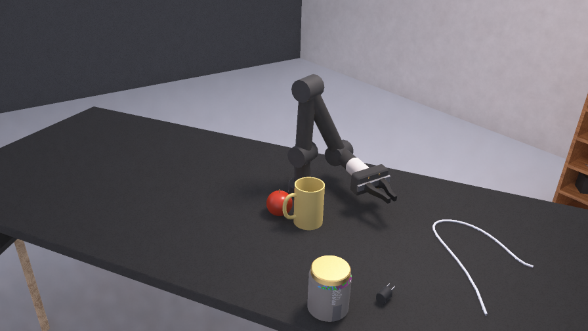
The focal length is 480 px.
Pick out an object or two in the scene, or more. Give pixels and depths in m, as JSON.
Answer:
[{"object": "mug", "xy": [307, 203], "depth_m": 1.199}, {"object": "charger", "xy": [384, 294], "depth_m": 0.999}, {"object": "jar", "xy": [329, 288], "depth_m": 0.918}]

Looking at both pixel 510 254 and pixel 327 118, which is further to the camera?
pixel 327 118

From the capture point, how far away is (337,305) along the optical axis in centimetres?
93.9

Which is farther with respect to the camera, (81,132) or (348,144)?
(81,132)

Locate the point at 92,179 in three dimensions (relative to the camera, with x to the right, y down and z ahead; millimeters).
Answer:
(-608, 42, 1440)

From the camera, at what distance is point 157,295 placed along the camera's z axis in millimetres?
1957

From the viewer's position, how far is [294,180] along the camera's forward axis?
54.00 inches

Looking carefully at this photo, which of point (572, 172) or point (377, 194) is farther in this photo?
point (572, 172)

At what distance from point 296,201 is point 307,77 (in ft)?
1.05

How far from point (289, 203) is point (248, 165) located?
0.32m

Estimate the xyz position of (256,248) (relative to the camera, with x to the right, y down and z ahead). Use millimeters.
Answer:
(-92, 202, 1166)

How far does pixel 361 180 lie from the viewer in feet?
4.12

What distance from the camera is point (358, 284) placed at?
3.487 ft

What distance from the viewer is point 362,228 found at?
125.1 cm

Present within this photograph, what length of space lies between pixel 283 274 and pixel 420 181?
60.1 cm

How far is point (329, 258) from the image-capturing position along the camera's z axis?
3.181 feet

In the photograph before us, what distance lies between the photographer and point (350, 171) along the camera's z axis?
4.354 feet

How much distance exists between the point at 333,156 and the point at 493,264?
1.662 feet
